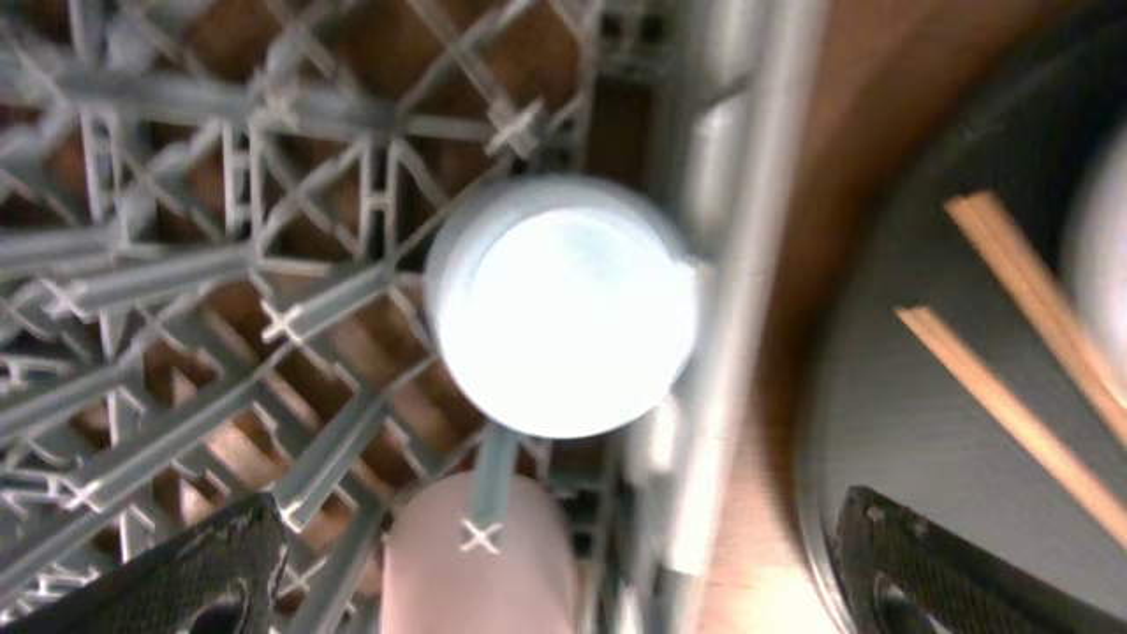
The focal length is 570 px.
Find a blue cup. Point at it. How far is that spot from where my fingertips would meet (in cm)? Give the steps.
Where the fingertips would meet: pixel (559, 520), depth ≈ 9.5 cm
Blue cup: pixel (560, 305), depth ≈ 12.3 cm
Forward = object depth − fingertip depth = 12.3 − 9.5 = 2.8 cm
Right of the fingertips ≈ 0.0 cm
Down from the fingertips ≈ -3.6 cm
Total distance = √(forward² + right² + down²) = √(2.8² + 0.0² + (-3.6)²) = 4.6 cm
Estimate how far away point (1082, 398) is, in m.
0.240
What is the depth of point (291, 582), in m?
0.240
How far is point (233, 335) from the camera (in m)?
0.235
